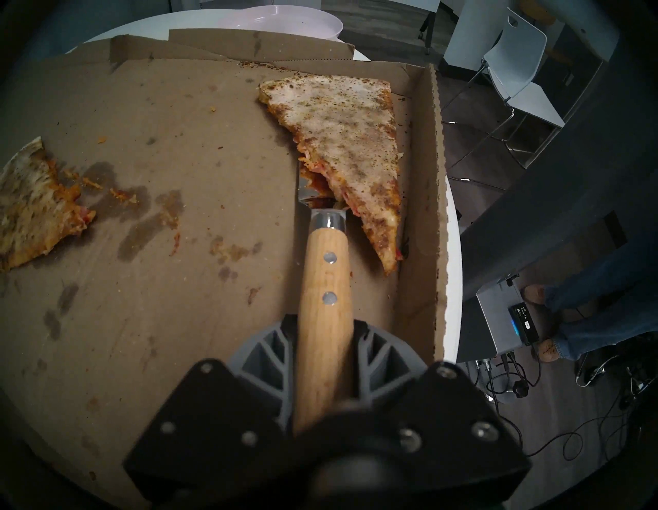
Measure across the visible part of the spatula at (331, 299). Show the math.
Physical span: about 2.4 cm
Opposite edges: (300, 299), (351, 300)
Apparent span = sqrt((351 - 300)^2 + (300 - 299)^2) = 51 px
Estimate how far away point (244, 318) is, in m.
0.14
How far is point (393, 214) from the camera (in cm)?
16.2
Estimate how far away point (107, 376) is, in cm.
11.4
